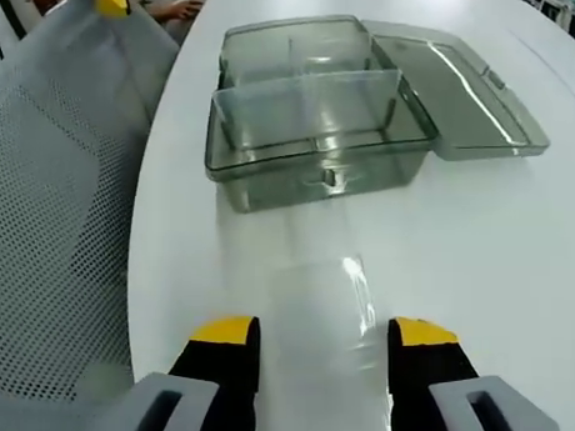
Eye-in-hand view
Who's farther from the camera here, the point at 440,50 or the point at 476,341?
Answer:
The point at 440,50, I'd say.
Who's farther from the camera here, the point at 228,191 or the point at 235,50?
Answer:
The point at 235,50, I'd say.
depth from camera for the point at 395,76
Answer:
Somewhere near 0.130 metres.
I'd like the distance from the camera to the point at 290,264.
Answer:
Approximately 0.141 metres.
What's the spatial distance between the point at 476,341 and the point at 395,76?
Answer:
Somewhere around 0.161 metres.
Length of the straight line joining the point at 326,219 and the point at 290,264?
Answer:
The distance is about 0.033 metres.
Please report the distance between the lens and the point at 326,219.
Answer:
I'd estimate 0.150 metres.
